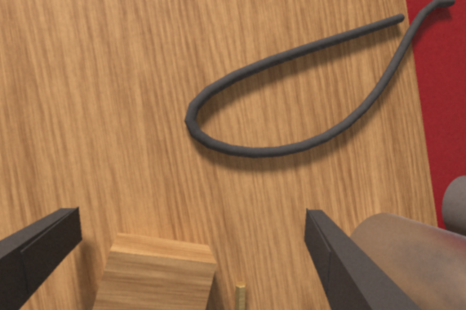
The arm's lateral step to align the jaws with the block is 1.7 cm left.
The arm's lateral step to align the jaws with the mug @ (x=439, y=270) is 11.3 cm right.
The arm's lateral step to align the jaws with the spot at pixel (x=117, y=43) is 4.0 cm left.
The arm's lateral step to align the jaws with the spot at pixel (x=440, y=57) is 18.0 cm right.
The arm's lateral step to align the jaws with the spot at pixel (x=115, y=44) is 4.1 cm left.
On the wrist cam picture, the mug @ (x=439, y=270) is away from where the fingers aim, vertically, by 2.2 cm down.
